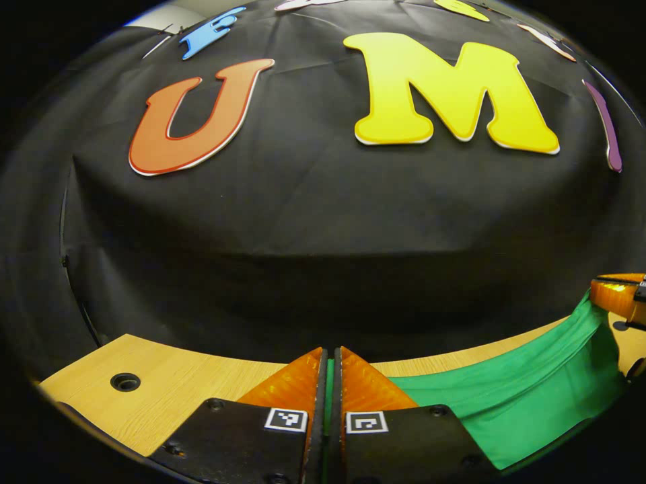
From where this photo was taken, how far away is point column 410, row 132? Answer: 23.9 cm
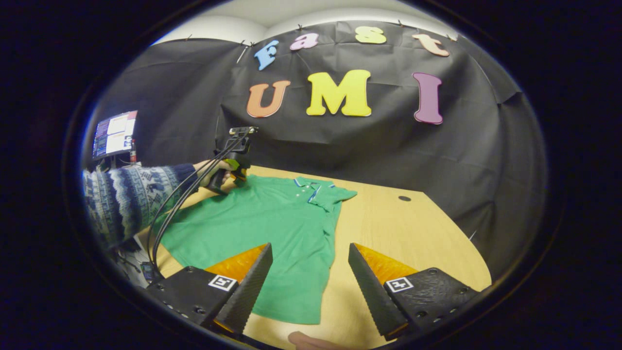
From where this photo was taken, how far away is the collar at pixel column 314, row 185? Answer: 59.9 cm
